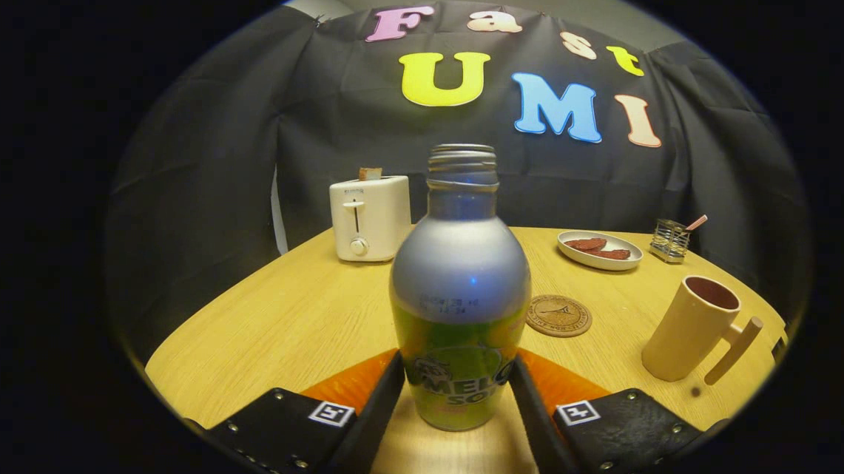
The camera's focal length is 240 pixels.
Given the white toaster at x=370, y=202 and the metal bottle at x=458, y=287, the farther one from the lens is the white toaster.
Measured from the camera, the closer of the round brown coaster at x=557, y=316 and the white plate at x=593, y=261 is the round brown coaster.
